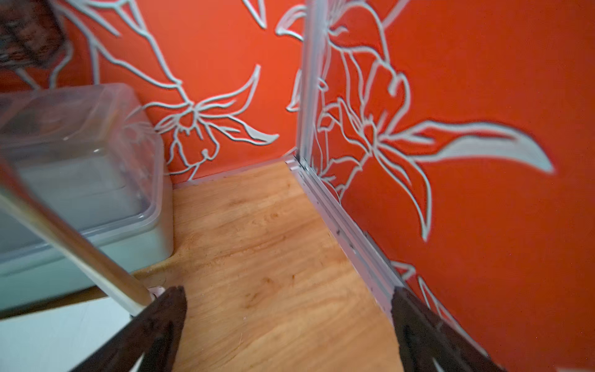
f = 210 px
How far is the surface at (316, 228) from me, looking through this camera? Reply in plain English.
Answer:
From the viewpoint of this photo, the surface at (316, 228) is 41.0 cm away.
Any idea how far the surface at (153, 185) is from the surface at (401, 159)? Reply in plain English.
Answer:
The straight-line distance between the surface at (153, 185) and the surface at (401, 159) is 37.5 cm.
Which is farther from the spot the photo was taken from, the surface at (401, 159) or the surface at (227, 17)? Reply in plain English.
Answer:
Depth comparison of the surface at (401, 159) and the surface at (227, 17): the farther is the surface at (227, 17).
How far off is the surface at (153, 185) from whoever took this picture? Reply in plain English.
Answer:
Looking through the camera, the surface at (153, 185) is about 30.5 cm away.
